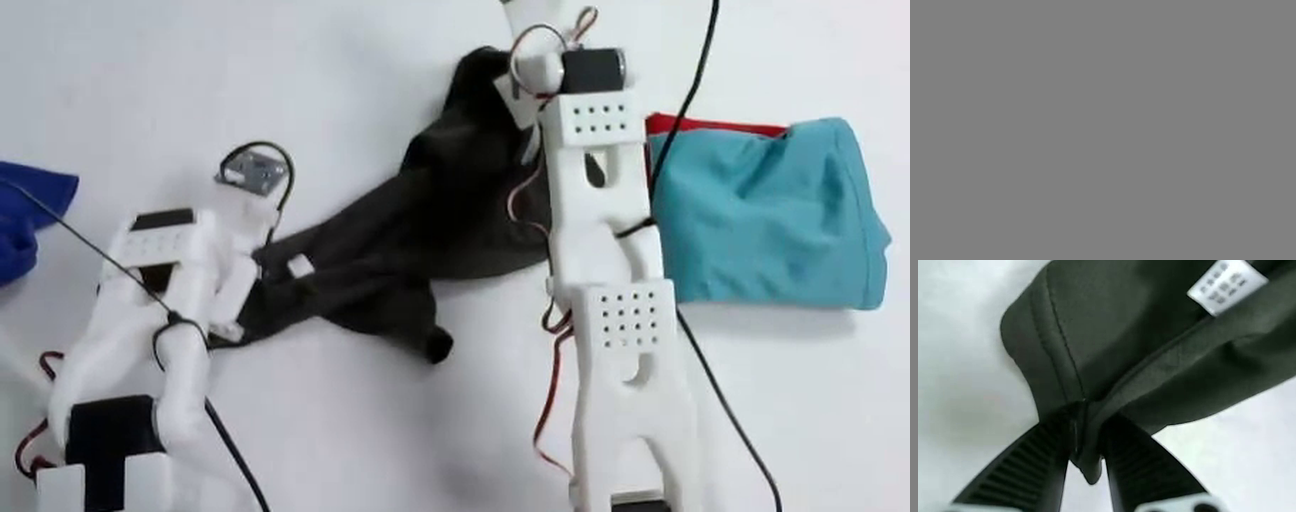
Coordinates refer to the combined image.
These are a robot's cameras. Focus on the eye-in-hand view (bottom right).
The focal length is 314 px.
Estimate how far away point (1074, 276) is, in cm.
9.9
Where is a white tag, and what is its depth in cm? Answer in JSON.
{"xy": [1225, 283], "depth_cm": 10.0}
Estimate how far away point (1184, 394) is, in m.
0.118
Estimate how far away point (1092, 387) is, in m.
0.118
